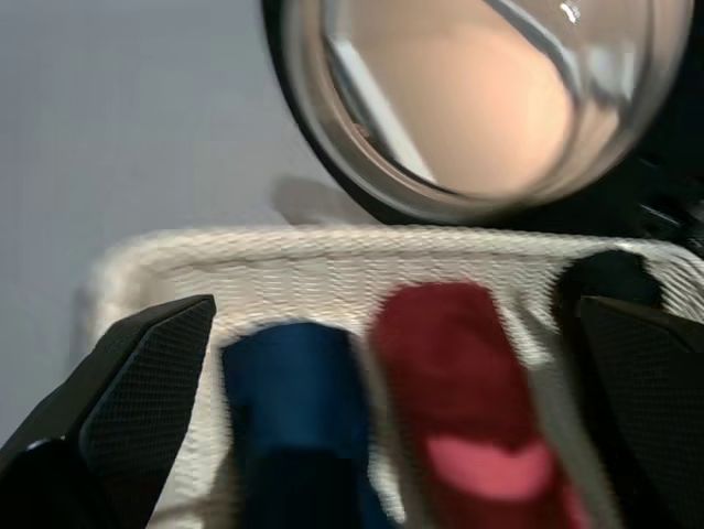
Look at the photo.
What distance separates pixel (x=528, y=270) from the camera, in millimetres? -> about 317 mm
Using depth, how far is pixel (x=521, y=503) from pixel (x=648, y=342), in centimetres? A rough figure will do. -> about 17 cm
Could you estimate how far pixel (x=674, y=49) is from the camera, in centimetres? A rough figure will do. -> about 26 cm
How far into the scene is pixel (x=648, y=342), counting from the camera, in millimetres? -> about 83 mm
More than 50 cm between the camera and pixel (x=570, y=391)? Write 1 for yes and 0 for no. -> 0
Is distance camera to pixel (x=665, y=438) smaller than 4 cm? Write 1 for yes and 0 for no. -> 0
